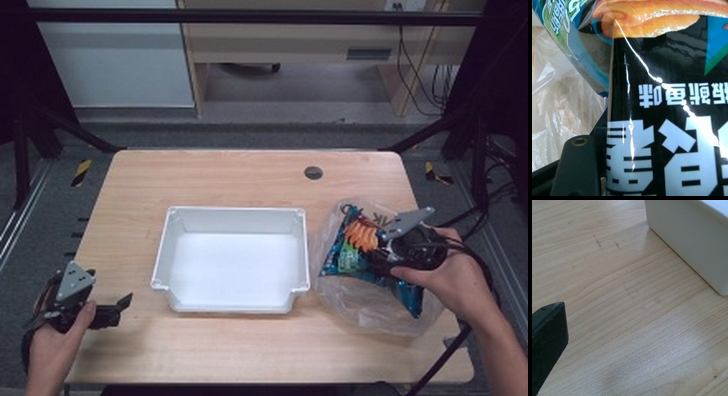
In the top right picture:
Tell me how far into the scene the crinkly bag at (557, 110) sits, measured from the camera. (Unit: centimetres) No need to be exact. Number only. 20
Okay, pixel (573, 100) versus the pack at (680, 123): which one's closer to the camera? pack at (680, 123)
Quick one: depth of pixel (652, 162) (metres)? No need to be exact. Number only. 0.06
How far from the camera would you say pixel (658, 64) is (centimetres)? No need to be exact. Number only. 6
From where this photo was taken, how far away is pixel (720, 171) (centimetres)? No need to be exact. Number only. 6
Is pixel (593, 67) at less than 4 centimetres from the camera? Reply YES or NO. NO
